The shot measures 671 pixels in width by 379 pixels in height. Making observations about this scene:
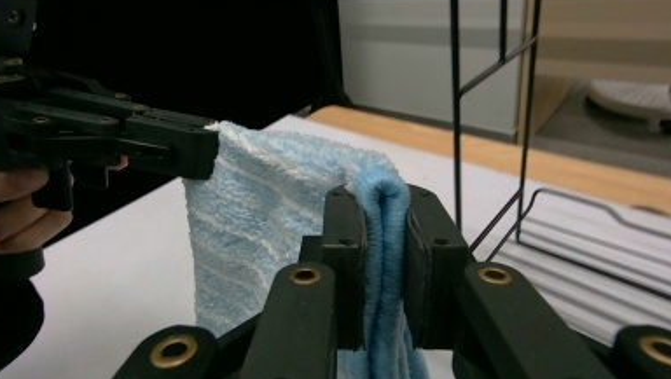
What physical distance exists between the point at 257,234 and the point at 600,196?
0.414 meters

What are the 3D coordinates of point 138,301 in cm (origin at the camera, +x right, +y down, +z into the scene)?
(-20.1, 11.4, 39.1)

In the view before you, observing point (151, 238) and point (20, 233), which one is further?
point (151, 238)

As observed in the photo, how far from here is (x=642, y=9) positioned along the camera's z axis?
1.073 meters

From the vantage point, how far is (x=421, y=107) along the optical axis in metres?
1.761

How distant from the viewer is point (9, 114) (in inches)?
5.91

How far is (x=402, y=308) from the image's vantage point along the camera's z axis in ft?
0.303

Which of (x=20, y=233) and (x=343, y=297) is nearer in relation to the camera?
(x=343, y=297)

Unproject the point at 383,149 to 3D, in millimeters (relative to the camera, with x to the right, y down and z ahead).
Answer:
(70, -58, 550)

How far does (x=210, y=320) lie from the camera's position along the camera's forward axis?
18.8 centimetres

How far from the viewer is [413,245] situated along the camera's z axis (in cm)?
8.4

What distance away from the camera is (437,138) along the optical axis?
23.00 inches

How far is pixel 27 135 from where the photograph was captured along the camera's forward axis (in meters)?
0.148

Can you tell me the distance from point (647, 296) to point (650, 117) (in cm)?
169.4

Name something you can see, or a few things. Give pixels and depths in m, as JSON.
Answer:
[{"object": "rack", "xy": [568, 243], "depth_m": 0.343}, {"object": "towel", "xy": [255, 208], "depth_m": 0.163}]

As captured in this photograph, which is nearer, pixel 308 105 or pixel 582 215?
pixel 582 215

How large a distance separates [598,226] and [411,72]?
1464 mm

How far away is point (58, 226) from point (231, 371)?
0.198 metres
